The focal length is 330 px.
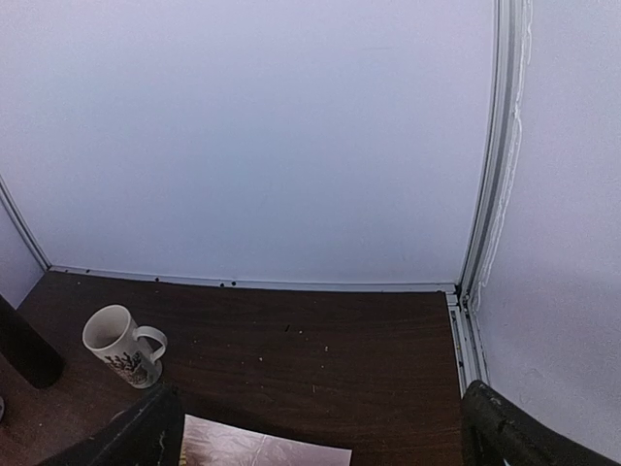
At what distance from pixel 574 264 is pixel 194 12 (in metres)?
0.59

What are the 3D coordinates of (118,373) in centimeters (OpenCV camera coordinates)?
(-32.3, 23.4, 44.0)

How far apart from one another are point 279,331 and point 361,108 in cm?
39.9

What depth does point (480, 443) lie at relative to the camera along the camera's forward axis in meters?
0.07

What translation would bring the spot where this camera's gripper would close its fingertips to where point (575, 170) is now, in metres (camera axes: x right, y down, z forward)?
(0.265, -0.116, 0.168)

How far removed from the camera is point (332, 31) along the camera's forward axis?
15.57 inches

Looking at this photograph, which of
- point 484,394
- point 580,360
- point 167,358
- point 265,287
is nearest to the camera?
point 484,394

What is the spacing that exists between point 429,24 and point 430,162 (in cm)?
21.0

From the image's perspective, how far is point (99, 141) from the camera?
1.787 ft

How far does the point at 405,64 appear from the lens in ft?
1.33

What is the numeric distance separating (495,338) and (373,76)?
1.479 ft

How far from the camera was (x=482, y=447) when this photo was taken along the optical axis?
0.244ft

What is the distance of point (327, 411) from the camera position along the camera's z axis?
440 mm

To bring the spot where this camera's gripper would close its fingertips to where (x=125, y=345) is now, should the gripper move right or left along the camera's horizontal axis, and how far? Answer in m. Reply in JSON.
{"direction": "left", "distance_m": 0.287}

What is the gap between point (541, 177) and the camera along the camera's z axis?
1.102 ft

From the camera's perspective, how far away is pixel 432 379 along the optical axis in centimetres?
45.9

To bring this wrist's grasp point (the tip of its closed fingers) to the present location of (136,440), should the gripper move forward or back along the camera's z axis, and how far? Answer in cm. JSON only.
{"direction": "back", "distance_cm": 2.9}

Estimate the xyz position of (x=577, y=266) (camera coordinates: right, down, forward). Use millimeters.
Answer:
(266, 36, 259)

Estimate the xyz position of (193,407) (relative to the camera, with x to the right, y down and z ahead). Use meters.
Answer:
(-0.197, 0.285, 0.456)

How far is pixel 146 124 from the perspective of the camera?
0.51 metres

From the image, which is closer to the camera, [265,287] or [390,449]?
[390,449]

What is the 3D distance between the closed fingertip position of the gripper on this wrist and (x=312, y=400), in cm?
41.7

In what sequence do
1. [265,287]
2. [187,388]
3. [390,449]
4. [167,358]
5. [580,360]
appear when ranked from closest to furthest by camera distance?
[580,360], [390,449], [187,388], [167,358], [265,287]

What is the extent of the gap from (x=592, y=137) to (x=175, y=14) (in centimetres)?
56.2

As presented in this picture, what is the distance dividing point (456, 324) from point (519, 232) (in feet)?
0.72

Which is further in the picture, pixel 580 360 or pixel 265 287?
pixel 265 287
